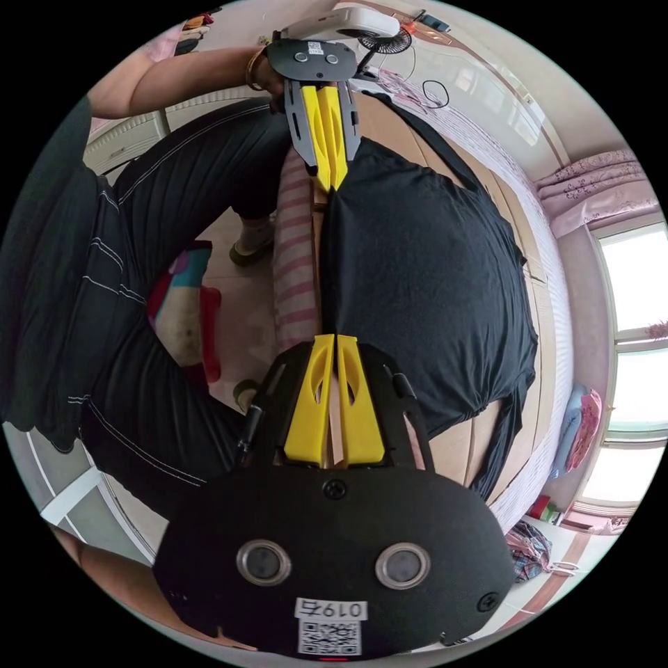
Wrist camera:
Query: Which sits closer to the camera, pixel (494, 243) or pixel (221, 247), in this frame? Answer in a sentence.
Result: Pixel (494, 243) is closer.
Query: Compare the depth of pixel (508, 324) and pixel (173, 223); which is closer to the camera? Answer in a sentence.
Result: It's pixel (173, 223).
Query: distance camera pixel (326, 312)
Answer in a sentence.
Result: It's about 33.2 centimeters away.
